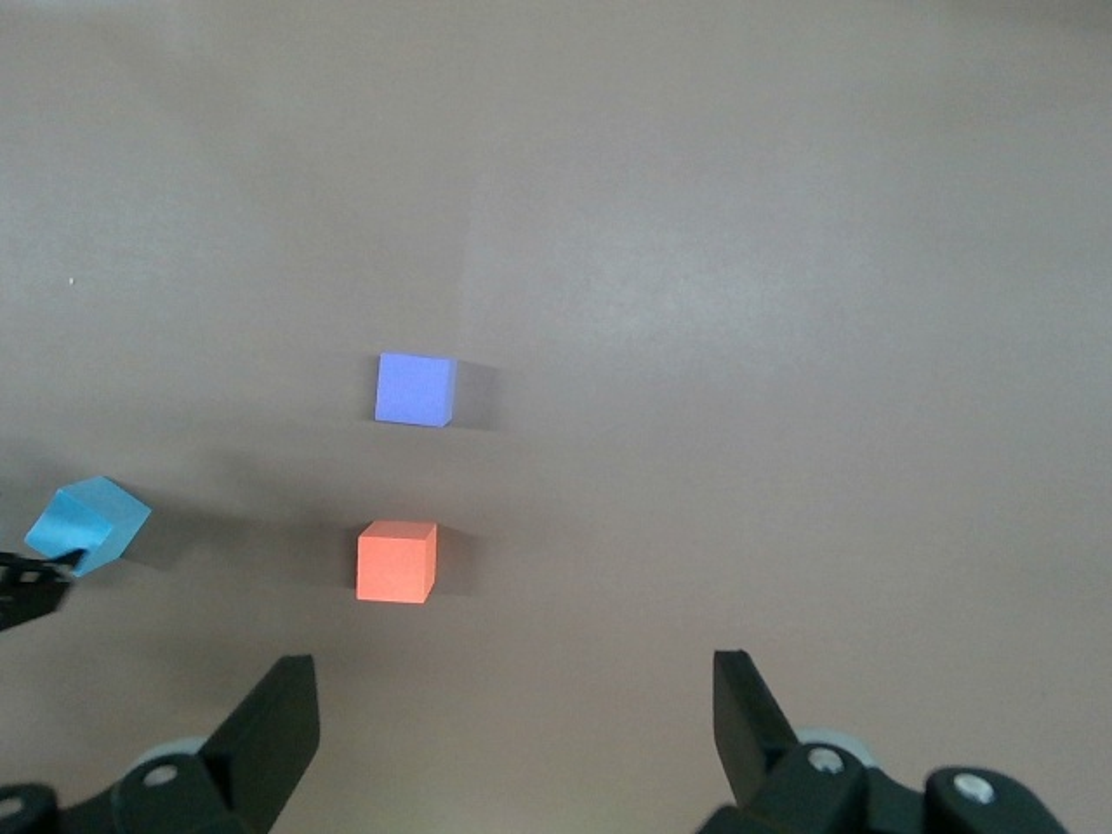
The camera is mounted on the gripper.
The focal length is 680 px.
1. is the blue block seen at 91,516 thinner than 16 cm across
Yes
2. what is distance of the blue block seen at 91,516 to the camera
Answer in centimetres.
60.8 cm
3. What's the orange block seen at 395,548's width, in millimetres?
71 mm
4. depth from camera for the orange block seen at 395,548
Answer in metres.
0.614 m
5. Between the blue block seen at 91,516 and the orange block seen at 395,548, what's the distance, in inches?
11.0 in
